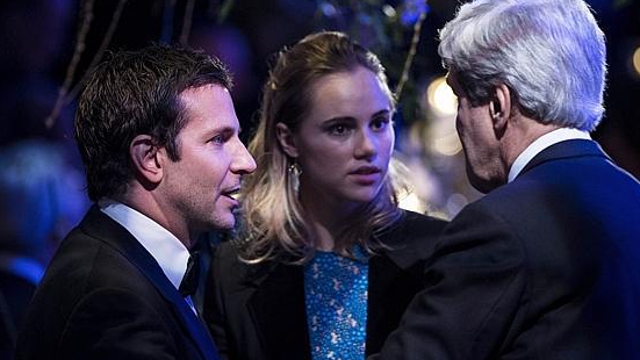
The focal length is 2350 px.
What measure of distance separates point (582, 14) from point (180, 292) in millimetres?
1046

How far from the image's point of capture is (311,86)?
21.6 feet

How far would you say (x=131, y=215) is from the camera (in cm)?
502

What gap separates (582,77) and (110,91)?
1.01 meters

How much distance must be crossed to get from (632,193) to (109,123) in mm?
1122

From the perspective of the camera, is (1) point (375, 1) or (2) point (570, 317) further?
(1) point (375, 1)

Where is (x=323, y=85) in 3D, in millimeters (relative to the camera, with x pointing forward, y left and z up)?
(6533, -10, 263)

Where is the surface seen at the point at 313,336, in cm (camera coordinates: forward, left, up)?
(642, 2, -43)

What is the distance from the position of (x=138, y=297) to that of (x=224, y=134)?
30.8 inches

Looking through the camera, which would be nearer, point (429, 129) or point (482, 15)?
point (482, 15)

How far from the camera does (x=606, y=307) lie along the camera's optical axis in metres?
4.49

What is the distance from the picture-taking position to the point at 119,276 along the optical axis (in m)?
4.60

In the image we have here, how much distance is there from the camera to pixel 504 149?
499 cm

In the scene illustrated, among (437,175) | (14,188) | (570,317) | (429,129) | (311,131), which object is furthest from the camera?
(437,175)

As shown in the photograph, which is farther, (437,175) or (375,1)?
(437,175)

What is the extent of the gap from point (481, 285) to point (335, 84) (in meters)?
2.01

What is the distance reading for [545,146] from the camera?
192 inches

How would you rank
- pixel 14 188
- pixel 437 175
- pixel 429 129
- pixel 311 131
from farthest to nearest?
1. pixel 437 175
2. pixel 429 129
3. pixel 14 188
4. pixel 311 131

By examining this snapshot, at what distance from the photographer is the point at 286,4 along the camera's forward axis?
10169mm

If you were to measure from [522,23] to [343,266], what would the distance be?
1.78 meters

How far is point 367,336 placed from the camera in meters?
6.33

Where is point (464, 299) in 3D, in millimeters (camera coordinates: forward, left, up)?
(4630, -284, -235)

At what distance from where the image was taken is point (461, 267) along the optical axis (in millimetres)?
4646
